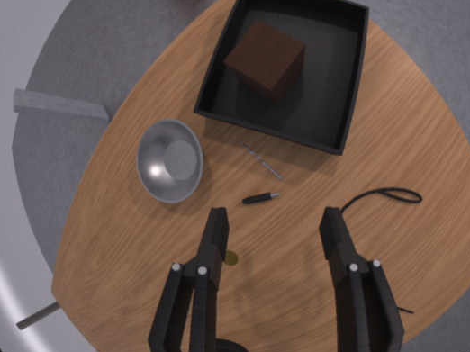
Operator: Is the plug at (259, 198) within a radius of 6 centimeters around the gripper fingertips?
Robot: nope
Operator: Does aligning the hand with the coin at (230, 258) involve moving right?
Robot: nope
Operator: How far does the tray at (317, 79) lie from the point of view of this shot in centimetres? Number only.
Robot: 22.5
